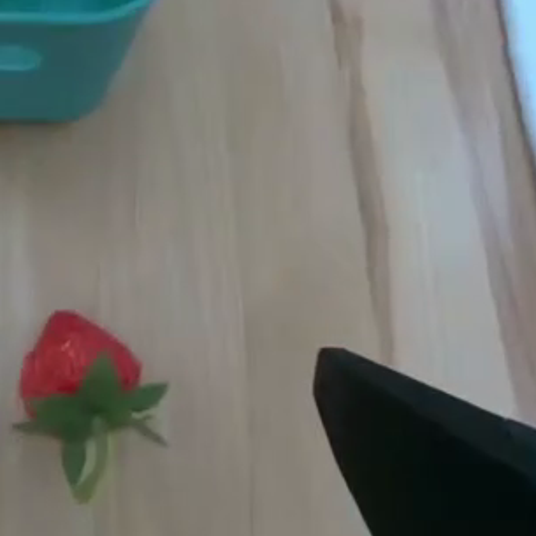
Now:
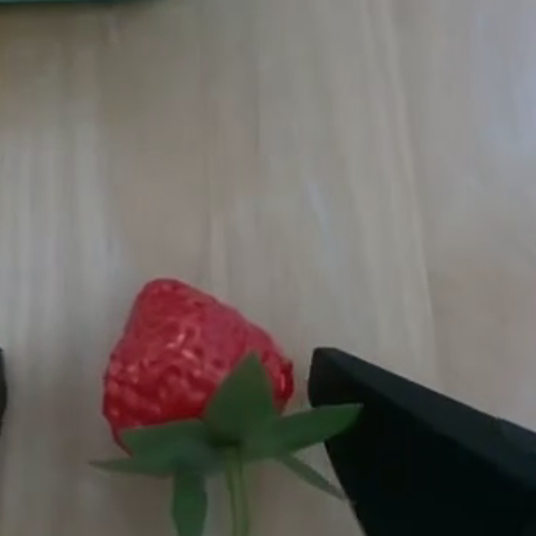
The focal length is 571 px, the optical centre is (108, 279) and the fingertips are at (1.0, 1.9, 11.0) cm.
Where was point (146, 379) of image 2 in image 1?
[44, 369]
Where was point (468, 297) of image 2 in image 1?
[268, 327]
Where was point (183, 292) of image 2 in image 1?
[74, 318]
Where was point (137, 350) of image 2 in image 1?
[41, 352]
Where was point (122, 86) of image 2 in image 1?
[44, 182]
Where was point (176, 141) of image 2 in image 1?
[79, 220]
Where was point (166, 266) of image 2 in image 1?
[68, 302]
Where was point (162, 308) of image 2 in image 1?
[59, 326]
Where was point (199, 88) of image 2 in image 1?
[97, 184]
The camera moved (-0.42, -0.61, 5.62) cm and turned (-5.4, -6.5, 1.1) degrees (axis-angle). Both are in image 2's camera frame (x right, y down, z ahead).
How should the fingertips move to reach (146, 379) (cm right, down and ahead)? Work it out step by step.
Same point in image 1: (44, 369)
Lens distortion: small
Corrected for the turn = (44, 369) rotated by (5.4, 6.5, -1.1) degrees = (111, 315)
Shift in y = 315 - 379 = -64 px
Pixels from centre = 315 - 279 = 36 px
Depth = (focal length · move down - pixels from centre · move ahead) / shift = (571 · (-0.61) - 36 · 5.62) / (-64) = (-348.31 - 202.32) / (-64) = -550.63 / (-64) = 8.6 cm
Right of the camera = (x - centre x) · depth / focal length = (146 - 108) · 8.6 / 571 = 0.6 cm
Down from the camera = (y - centre y) · depth / focal length = (379 - 279) · 8.6 / 571 = 1.5 cm
From the fingertips = (right, down, depth) - fingertips = (0.6, 1.5, 8.6) - (1.0, 1.9, 11.0) = (-0.4, -0.4, -2.4) cm
Between the fingers? maybe
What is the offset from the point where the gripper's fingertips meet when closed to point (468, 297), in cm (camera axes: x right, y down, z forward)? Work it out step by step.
Same point in image 1: (268, 327)
Lens distortion: small
Corrected for the turn = (268, 327) rotated by (5.4, 6.5, -1.1) degrees = (340, 270)
Shift in x = 340 - 468 = -128 px
Pixels from centre = 340 - 108 = 232 px
Depth = (focal length · move right - pixels from centre · move ahead) / shift = (571 · (-0.42) - 232 · 5.62) / (-128) = (-239.82 - 1303.84) / (-128) = -1543.66 / (-128) = 12.1 cm
Right of the camera = (x - centre x) · depth / focal length = (468 - 108) · 12.1 / 571 = 7.6 cm
Down from the camera = (y - centre y) · depth / focal length = (297 - 279) · 12.1 / 571 = 0.4 cm
From the fingertips = (right, down, depth) - fingertips = (7.6, 0.4, 12.1) - (1.0, 1.9, 11.0) = (6.6, -1.5, 1.1) cm
Between the fingers? no
